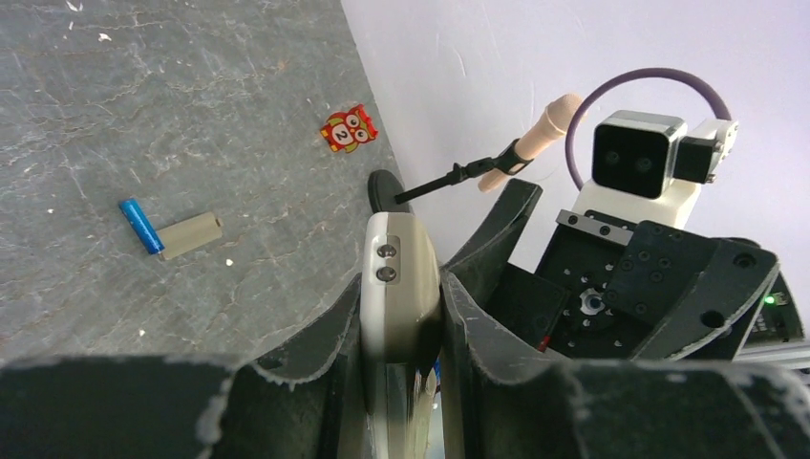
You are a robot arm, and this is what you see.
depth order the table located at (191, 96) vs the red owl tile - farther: The red owl tile
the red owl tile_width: 72mm
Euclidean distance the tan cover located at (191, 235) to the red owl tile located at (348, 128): 283mm
